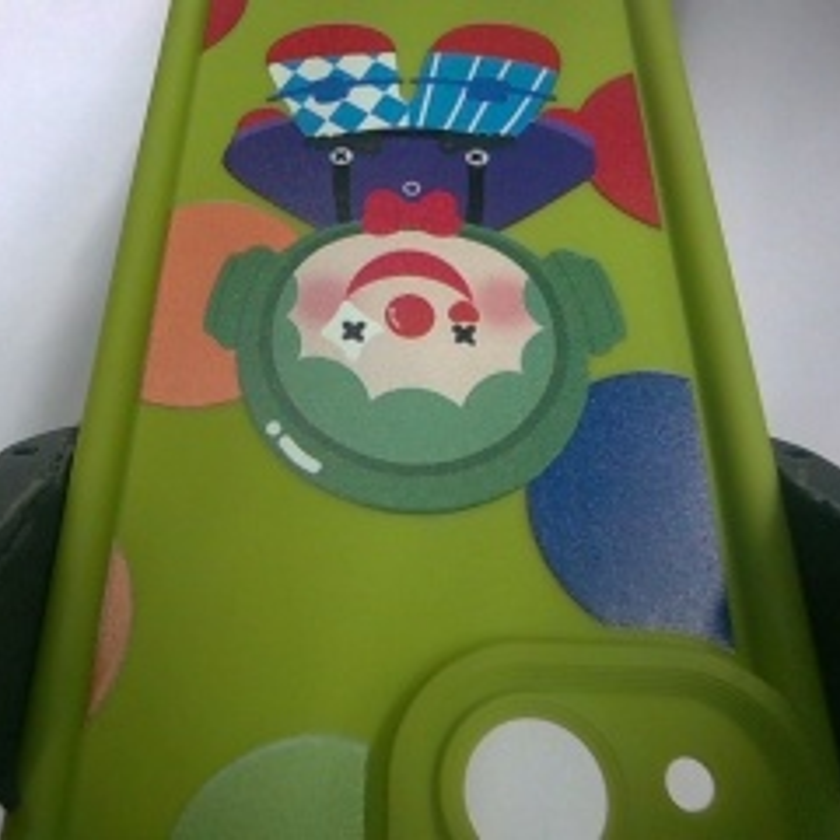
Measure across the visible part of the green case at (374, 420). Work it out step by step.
Real size: about 6.7 cm
Opposite edges: (85, 420), (761, 420)
Size in pixels = 761 - 85 = 676 px
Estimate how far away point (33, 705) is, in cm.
6.8
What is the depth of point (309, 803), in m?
0.063
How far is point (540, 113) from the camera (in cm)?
9.3
